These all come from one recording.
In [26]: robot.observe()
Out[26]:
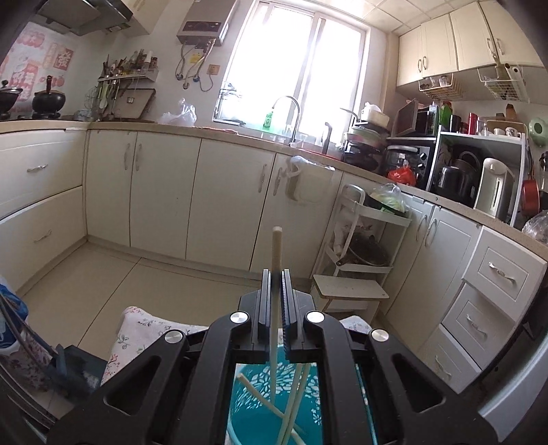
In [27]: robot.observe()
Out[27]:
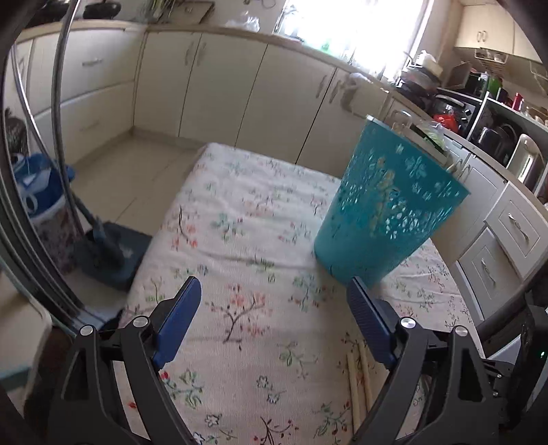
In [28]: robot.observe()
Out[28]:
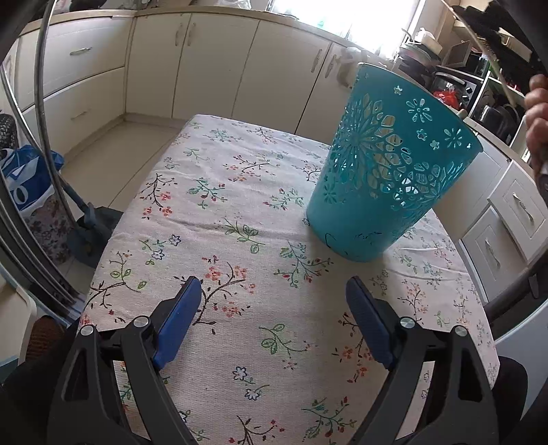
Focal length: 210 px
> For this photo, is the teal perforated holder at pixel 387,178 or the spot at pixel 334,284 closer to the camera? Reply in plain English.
The teal perforated holder at pixel 387,178, by the look of it.
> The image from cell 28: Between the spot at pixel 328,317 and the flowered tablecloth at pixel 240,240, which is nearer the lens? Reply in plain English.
That would be the spot at pixel 328,317.
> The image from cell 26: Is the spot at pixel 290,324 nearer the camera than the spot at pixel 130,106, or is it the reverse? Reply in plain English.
The spot at pixel 290,324 is nearer.
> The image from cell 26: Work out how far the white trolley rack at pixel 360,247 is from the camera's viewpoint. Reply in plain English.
1.056 m from the camera.
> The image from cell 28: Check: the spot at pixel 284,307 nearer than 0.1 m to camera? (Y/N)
N
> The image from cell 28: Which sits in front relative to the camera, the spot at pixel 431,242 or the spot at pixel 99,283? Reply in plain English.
The spot at pixel 99,283 is nearer.
